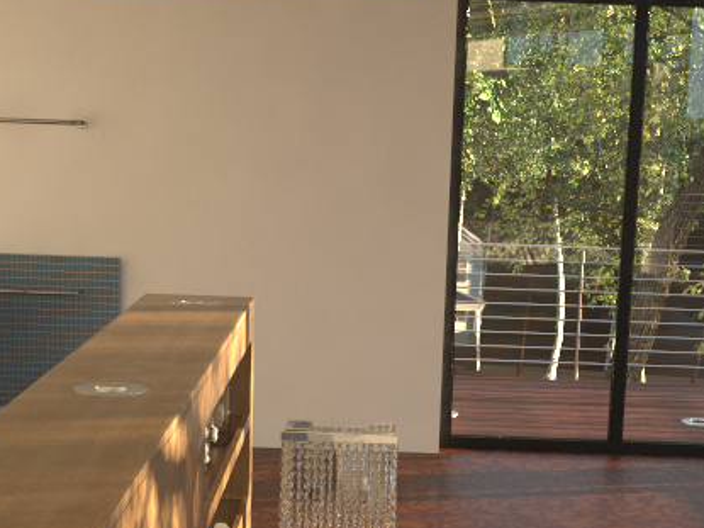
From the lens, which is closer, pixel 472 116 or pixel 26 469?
pixel 26 469

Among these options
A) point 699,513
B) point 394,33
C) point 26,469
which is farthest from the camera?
point 394,33

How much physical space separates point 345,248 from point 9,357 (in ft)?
5.11

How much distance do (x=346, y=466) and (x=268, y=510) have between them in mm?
2631

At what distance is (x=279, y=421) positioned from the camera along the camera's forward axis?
666 centimetres

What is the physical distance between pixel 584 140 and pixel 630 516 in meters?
1.78

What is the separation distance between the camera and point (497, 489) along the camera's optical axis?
6.04 metres

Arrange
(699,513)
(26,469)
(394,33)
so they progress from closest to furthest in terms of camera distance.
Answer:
(26,469) → (699,513) → (394,33)

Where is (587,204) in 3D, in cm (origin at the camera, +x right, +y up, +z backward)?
(104, 26, -664)

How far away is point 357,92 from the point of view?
21.3ft

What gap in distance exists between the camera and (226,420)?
3.84 meters

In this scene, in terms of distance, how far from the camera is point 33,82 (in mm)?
6531

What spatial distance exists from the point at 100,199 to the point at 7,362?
834mm

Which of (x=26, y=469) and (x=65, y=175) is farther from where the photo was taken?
(x=65, y=175)

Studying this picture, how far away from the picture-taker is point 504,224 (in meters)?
6.66

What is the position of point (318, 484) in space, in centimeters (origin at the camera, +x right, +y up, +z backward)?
(-7, -46, -310)

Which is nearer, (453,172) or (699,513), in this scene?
(699,513)

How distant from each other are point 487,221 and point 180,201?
4.42ft

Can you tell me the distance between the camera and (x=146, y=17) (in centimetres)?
649

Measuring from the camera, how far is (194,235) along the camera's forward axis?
658 cm

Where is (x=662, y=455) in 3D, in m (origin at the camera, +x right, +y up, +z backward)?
(1.41, -0.87, -6.74)

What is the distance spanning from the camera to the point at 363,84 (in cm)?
650

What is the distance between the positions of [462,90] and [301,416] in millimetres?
1596
